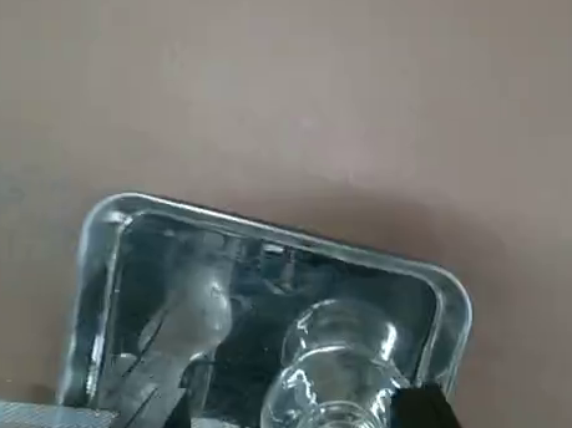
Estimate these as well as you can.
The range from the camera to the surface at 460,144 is 0.248m.
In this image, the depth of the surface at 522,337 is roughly 0.254m.
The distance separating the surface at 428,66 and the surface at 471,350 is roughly 0.156m.
